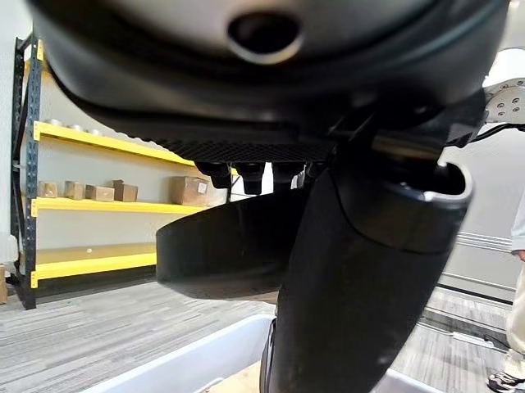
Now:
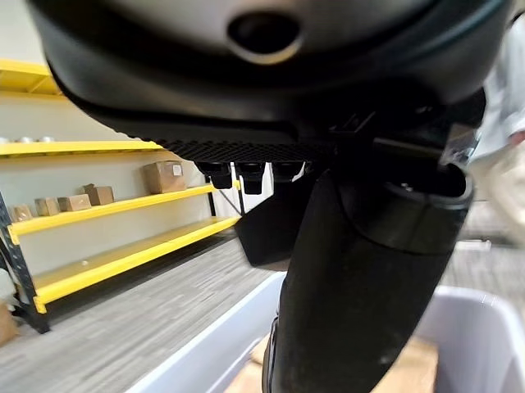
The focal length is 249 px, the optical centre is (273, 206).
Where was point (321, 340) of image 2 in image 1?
on the gripper
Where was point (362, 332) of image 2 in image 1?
on the gripper
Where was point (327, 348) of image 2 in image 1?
on the gripper
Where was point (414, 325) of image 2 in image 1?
on the gripper
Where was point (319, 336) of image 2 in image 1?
on the gripper
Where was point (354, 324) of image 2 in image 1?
on the gripper
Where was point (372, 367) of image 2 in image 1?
on the gripper
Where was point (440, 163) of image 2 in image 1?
on the gripper
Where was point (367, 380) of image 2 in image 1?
on the gripper
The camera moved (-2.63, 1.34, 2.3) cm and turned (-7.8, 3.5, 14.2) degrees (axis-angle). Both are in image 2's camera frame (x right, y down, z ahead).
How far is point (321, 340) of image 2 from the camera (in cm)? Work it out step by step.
Same point in image 1: it moves with the camera, so can't triangulate
Estimated depth ≈ 7.4 cm
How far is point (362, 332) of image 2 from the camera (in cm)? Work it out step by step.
Same point in image 1: it moves with the camera, so can't triangulate
Estimated depth ≈ 7.2 cm
